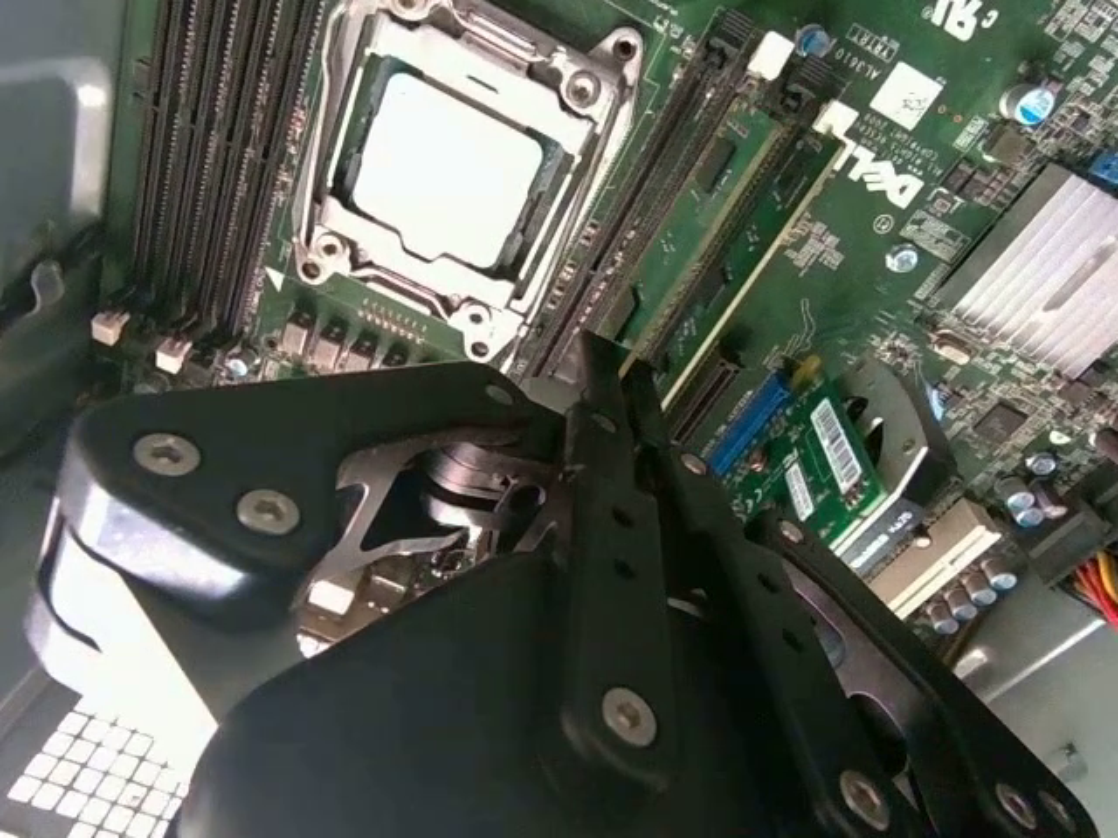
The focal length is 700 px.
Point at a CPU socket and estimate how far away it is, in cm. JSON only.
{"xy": [463, 144], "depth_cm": 17.8}
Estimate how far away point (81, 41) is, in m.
0.169
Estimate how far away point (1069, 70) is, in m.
0.162
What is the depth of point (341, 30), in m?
0.170
